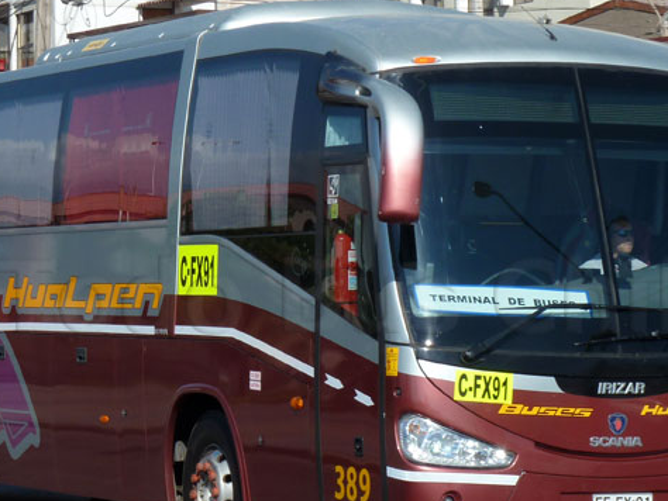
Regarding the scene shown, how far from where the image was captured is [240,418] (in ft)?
39.6

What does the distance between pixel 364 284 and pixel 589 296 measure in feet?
3.96

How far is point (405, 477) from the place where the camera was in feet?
34.5

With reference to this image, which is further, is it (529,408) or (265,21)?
(265,21)

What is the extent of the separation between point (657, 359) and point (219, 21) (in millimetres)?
3859

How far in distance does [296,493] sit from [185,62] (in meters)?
3.11

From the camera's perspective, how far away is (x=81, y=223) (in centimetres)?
1409

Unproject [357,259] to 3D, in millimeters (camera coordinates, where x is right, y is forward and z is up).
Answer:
(127, 10980, -50)

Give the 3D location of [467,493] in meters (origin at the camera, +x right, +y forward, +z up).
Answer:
(0.69, 10.46, -1.26)

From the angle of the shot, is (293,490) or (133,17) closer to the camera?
(293,490)

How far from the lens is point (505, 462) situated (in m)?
10.5

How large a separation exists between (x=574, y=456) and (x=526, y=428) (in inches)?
12.3

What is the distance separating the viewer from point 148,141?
13282 mm

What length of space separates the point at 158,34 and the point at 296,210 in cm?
254

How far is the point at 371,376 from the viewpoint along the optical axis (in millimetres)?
10797

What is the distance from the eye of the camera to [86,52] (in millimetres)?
14515

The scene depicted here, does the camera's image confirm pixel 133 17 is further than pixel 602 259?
Yes

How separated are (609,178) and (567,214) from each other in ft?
1.21

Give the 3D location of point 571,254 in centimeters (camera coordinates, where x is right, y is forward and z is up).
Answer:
(127, 1079, -2)

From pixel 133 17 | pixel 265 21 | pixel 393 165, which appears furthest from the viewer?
pixel 133 17

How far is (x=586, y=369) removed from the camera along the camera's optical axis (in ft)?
34.9

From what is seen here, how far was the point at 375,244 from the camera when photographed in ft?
35.4

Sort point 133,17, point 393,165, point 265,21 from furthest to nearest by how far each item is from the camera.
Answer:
point 133,17
point 265,21
point 393,165
